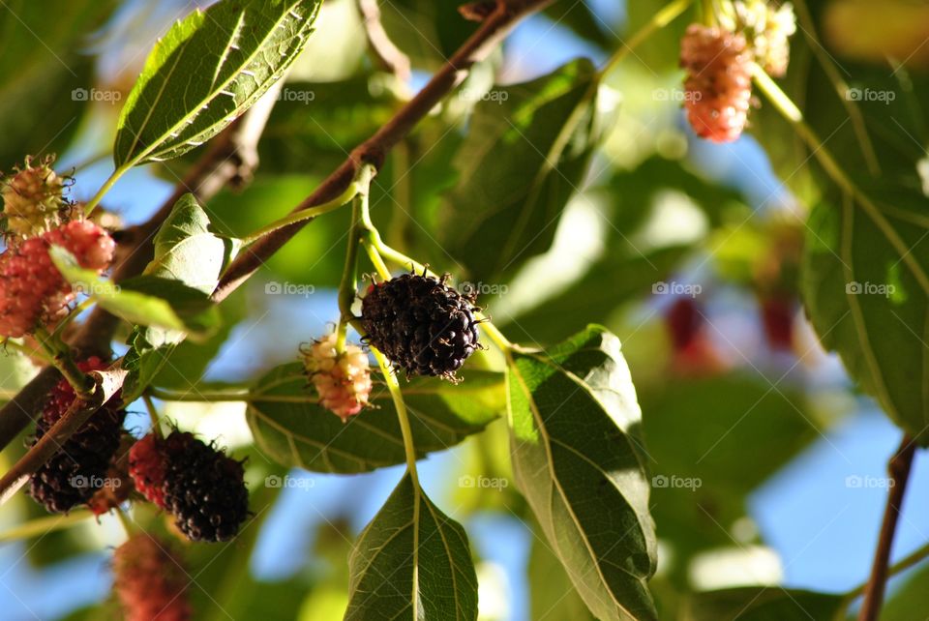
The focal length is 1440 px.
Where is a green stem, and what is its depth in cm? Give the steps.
Pixel: (353, 255)
Endpoints: (338, 352), (367, 164)
Apparent size = √((367 − 338)² + (352 − 164)²) = 190 px
True size ≈ 3.2 cm
Distance = focal length × true size / apparent size = 1440 × 3.2 / 190 = 24.3 cm
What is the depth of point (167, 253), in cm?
21.0
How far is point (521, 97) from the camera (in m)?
0.30
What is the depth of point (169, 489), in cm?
24.8
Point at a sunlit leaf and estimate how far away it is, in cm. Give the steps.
Pixel: (370, 428)
Endpoints: (252, 428), (501, 411)
Apparent size = √((501 − 252)² + (428 − 411)²) = 250 px
True size ≈ 4.6 cm
Distance = focal length × true size / apparent size = 1440 × 4.6 / 250 = 26.5 cm
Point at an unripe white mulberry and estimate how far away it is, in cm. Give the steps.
Pixel: (339, 376)
Endpoints: (319, 340), (357, 412)
Apparent size = √((357 − 319)² + (412 − 340)²) = 81 px
True size ≈ 1.4 cm
Distance = focal length × true size / apparent size = 1440 × 1.4 / 81 = 24.9 cm
